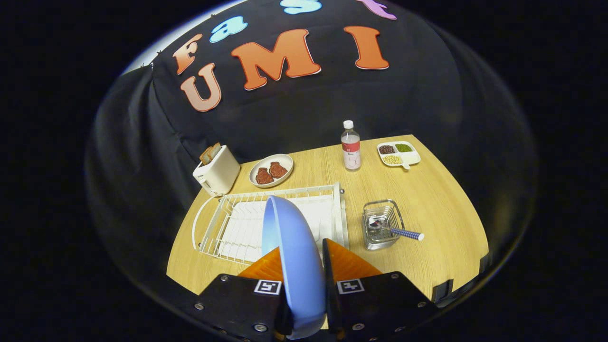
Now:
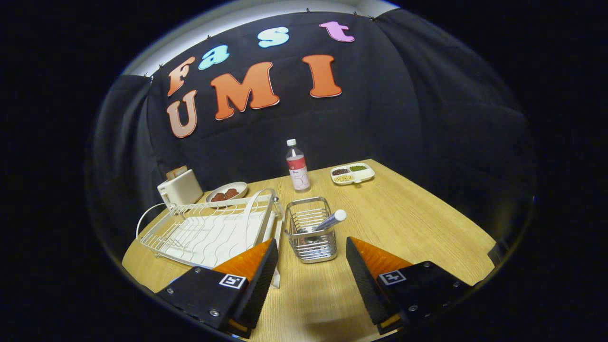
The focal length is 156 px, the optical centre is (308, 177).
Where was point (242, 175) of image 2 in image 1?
[280, 144]
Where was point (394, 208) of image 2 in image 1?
[435, 202]
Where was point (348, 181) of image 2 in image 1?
[397, 164]
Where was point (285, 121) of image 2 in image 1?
[328, 90]
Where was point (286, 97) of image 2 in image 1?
[328, 66]
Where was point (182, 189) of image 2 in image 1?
[221, 170]
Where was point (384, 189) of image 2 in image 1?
[428, 178]
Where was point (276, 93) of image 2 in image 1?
[317, 62]
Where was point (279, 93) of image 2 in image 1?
[320, 62]
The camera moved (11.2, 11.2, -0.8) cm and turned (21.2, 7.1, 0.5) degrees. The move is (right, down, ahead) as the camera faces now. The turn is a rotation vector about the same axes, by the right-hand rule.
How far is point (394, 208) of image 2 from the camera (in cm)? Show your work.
In image 1: (435, 202)
Lens distortion: too large to triangulate
Depth by eye ≈ 32.0 cm
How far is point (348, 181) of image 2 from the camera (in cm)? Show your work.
In image 1: (397, 164)
Lens distortion: too large to triangulate
Depth by eye ≈ 48.6 cm
